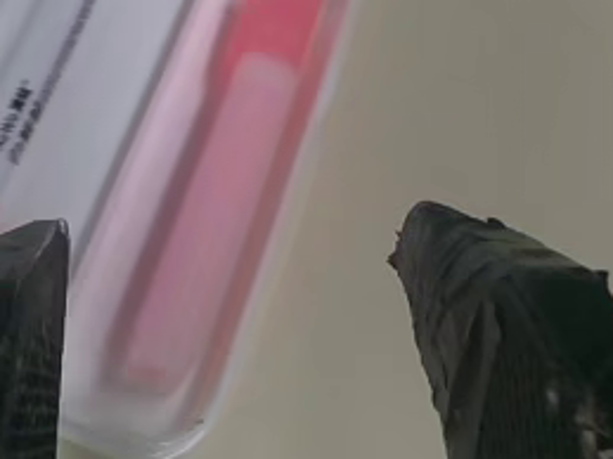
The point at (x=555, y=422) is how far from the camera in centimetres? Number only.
7.4
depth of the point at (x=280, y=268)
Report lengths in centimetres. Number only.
22.2
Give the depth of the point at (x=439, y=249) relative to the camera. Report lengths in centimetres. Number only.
9.8
